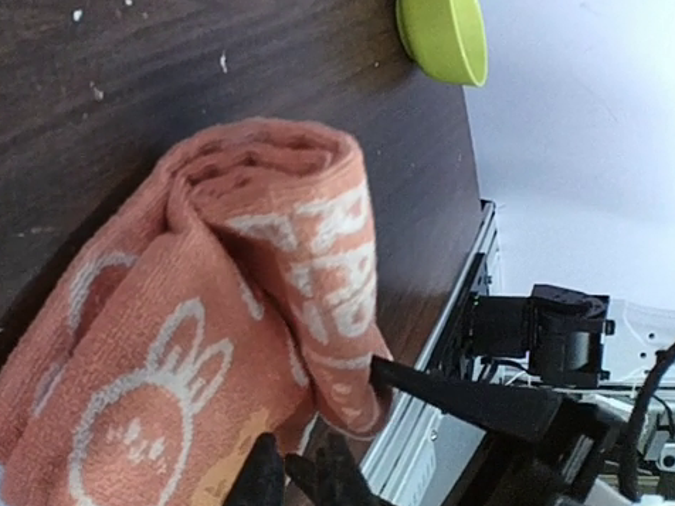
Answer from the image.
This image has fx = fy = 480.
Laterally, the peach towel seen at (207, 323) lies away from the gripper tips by 1 inch left.
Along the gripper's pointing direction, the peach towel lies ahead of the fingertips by 2 inches.
